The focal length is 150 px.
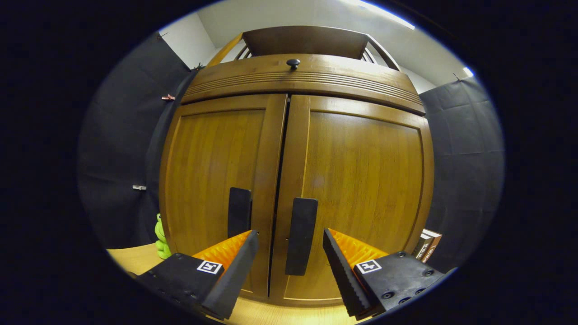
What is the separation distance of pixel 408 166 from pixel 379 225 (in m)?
0.118

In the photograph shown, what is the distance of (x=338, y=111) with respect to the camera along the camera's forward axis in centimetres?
20.6

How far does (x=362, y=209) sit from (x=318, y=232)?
7.6cm

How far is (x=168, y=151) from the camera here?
9.11 inches

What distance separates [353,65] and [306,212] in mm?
336

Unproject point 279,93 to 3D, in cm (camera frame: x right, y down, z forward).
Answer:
(-1.9, -14.6, 22.8)

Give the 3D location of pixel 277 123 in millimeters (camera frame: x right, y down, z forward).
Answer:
(-19, -75, 217)

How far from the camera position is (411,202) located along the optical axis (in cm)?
17.1

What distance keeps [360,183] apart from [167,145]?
38.3 centimetres

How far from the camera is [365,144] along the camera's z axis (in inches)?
7.69

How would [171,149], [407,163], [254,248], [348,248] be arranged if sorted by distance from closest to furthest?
[348,248], [254,248], [407,163], [171,149]

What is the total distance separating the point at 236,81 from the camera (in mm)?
240

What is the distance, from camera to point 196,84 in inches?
10.14

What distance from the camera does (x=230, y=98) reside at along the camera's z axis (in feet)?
0.764

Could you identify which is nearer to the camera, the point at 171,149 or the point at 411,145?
the point at 411,145

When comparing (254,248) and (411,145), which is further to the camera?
(411,145)

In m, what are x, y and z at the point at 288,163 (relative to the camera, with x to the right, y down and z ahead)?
(-0.002, -0.004, 0.206)

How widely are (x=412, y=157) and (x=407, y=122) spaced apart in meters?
0.073

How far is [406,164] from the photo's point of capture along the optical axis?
181 millimetres

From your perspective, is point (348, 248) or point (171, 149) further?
point (171, 149)

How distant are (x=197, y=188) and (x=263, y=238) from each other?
0.499ft

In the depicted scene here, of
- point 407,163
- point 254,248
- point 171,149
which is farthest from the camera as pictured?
point 171,149

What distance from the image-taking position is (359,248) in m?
0.092
